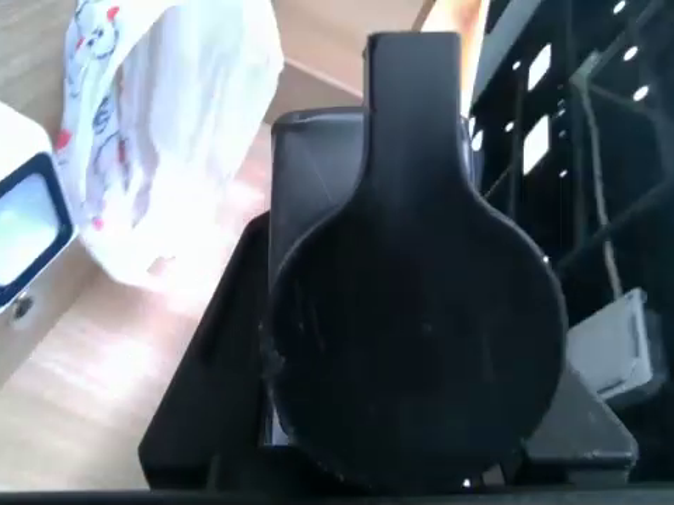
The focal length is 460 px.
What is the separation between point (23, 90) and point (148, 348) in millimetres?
348

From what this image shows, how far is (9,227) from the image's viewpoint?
0.962 ft

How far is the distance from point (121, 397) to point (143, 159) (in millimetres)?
290

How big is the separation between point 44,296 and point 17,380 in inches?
4.19

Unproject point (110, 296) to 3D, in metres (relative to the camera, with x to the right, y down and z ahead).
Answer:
(-0.306, 0.059, 0.599)

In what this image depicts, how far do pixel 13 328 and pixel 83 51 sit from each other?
307mm

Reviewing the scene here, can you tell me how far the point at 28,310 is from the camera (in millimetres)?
482

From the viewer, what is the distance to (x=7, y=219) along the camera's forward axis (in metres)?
0.289

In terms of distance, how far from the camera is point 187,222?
581 mm

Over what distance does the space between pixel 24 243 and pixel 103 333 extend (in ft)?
0.950

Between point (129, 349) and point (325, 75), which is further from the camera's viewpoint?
point (325, 75)

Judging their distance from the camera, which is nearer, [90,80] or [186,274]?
[90,80]

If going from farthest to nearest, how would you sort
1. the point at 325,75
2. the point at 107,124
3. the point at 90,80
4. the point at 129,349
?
the point at 325,75 > the point at 129,349 > the point at 107,124 > the point at 90,80

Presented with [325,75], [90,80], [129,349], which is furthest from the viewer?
[325,75]

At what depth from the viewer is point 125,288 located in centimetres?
61.4

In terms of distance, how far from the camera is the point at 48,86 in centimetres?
35.6

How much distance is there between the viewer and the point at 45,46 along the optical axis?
0.334 metres

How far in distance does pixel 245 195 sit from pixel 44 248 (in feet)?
1.479

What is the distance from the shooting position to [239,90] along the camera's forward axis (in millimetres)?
473

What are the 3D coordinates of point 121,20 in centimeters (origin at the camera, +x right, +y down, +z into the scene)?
(-15.6, -16.9, 32.1)

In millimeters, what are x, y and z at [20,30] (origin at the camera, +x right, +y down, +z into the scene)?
(-223, -157, 306)

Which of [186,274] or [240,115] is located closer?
[240,115]

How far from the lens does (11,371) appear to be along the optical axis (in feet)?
1.663
